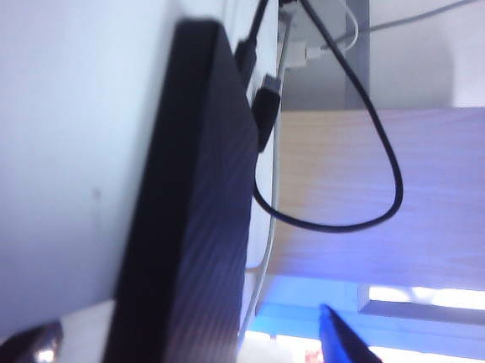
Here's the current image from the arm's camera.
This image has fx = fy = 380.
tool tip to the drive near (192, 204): 1 inch
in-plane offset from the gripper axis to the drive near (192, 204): right by 0.001 m, then up by 0.023 m
